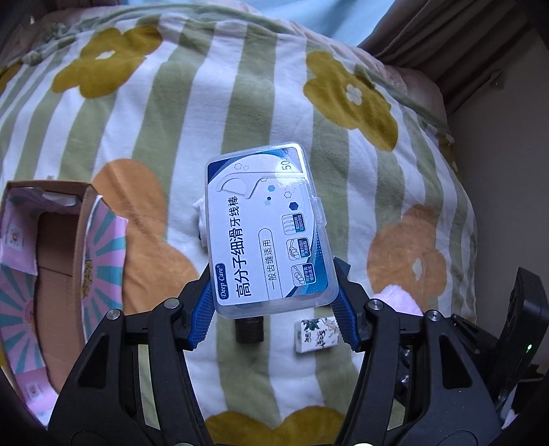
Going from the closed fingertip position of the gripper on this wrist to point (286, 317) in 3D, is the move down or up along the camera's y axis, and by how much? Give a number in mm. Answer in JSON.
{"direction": "down", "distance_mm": 115}

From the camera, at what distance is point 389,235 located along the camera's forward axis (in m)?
0.363

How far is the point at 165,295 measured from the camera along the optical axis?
22.1 centimetres

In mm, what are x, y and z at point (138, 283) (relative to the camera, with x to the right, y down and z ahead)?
(-169, 91, 212)

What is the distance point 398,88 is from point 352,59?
0.712 feet

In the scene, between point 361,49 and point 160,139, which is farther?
point 361,49

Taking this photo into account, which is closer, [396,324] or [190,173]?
[396,324]

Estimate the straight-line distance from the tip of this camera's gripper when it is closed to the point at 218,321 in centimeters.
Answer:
16.8

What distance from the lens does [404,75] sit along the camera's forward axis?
566 mm

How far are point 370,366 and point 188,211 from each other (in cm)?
26.8

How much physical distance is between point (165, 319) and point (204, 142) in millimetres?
274

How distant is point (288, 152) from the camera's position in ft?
0.346

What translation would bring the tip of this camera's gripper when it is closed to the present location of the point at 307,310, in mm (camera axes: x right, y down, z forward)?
(48, 113, 151)

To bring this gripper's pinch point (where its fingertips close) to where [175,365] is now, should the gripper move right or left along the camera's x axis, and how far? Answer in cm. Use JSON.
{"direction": "left", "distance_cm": 2.9}

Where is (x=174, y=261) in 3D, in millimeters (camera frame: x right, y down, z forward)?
(-127, 66, 242)

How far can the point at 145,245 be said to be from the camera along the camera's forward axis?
233 millimetres

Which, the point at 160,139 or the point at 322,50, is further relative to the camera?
the point at 322,50

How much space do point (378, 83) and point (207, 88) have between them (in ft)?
1.562

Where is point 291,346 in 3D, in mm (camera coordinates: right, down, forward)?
(23, 194, 255)

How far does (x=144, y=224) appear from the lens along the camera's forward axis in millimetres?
240

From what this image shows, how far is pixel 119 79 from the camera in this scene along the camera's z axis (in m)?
0.238

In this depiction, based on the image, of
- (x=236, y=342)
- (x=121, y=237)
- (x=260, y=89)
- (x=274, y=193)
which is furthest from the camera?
(x=260, y=89)

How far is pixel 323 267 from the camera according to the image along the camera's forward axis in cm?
8.6

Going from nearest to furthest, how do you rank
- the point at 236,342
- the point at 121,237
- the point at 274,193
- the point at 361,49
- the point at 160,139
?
the point at 274,193 < the point at 121,237 < the point at 236,342 < the point at 160,139 < the point at 361,49

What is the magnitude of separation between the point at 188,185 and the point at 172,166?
37 mm

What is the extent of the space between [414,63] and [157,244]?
39.74 inches

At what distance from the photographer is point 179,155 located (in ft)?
0.908
